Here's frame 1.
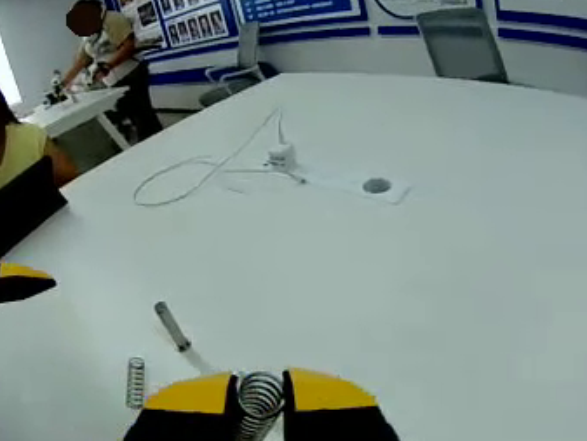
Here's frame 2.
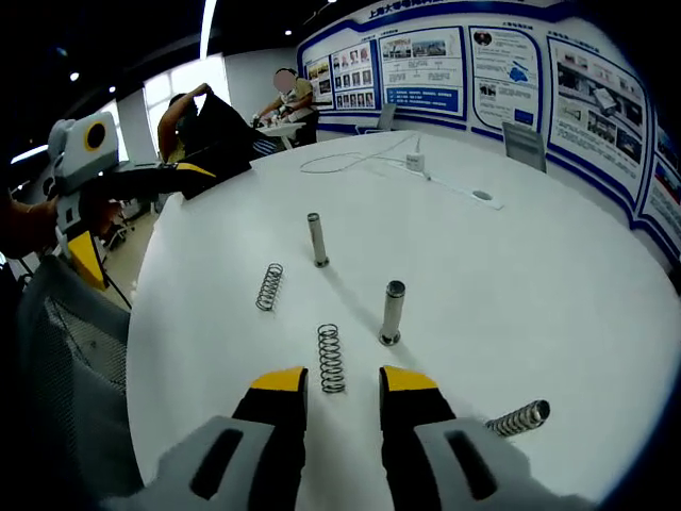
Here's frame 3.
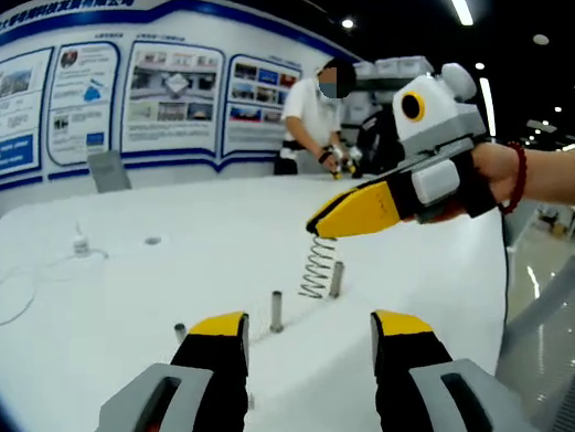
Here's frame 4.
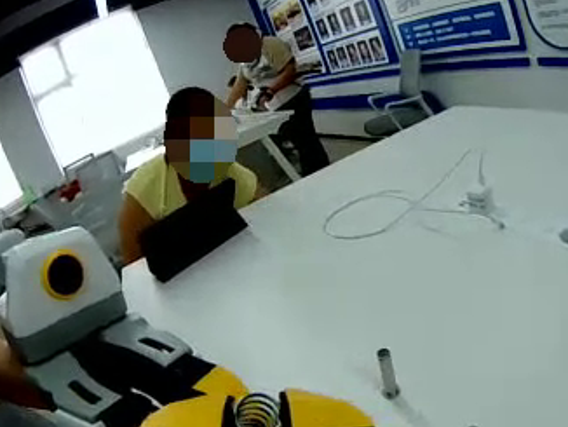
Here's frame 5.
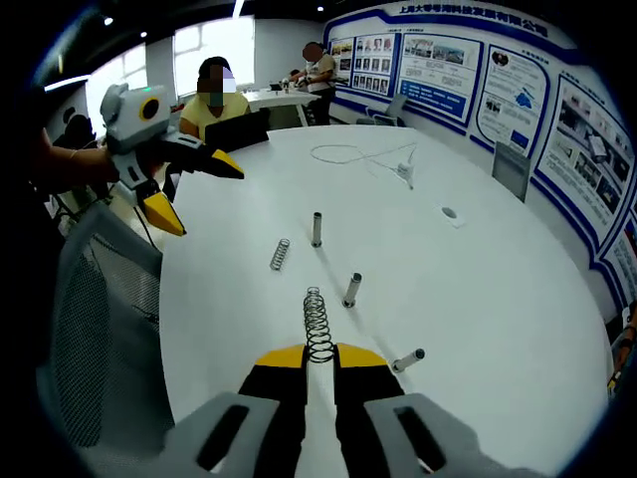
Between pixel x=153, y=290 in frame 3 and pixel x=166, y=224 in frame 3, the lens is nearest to pixel x=153, y=290 in frame 3.
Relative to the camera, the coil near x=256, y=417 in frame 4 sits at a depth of 0.10 m.
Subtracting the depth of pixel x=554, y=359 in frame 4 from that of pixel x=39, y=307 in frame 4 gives -0.10 m.
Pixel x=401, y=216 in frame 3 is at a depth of 0.13 m.
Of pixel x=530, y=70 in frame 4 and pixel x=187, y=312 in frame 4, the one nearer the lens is pixel x=187, y=312 in frame 4.
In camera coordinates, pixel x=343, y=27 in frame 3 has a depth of 2.56 m.
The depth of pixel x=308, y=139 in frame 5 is 0.68 m.
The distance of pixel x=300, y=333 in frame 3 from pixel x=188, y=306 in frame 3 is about 0.16 m.
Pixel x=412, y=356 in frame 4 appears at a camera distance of 0.34 m.
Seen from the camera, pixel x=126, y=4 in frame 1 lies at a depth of 3.55 m.
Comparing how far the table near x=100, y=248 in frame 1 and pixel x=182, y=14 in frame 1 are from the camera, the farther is pixel x=182, y=14 in frame 1.
